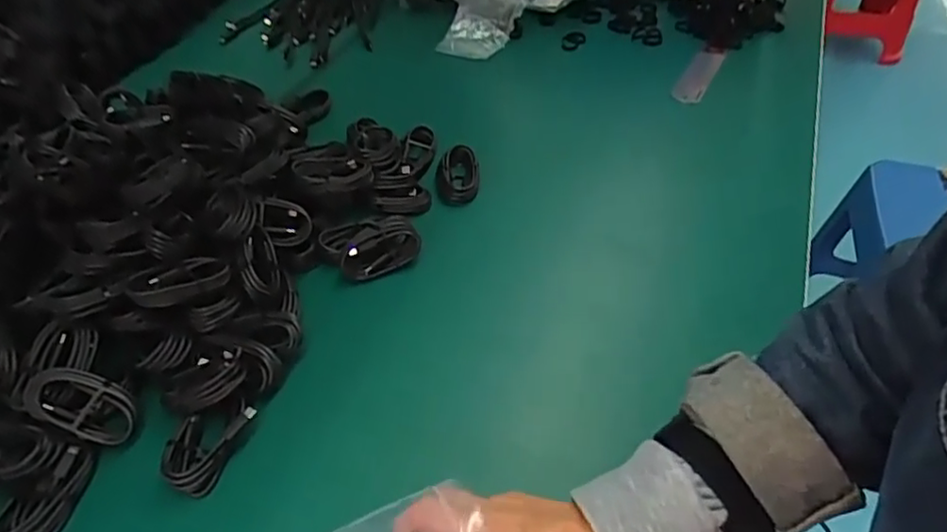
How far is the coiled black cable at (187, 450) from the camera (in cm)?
44.7
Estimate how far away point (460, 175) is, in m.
0.645
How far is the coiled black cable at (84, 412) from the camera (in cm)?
45.1
